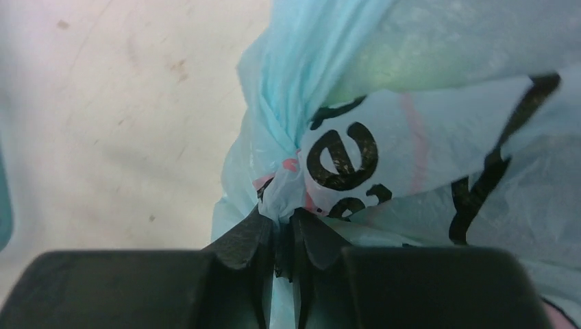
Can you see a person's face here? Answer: No, there is no face in view.
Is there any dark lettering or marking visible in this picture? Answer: Yes, there is.
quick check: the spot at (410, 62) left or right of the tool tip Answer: right
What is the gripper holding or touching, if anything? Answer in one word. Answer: Bag
